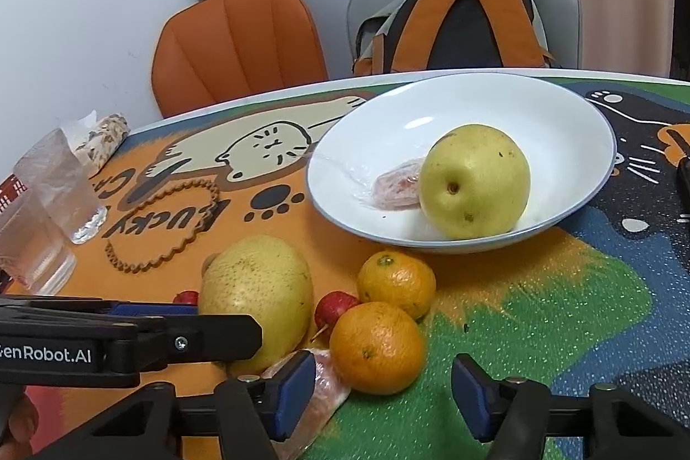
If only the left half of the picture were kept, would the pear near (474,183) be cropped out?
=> yes
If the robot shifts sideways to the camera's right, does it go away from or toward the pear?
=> toward
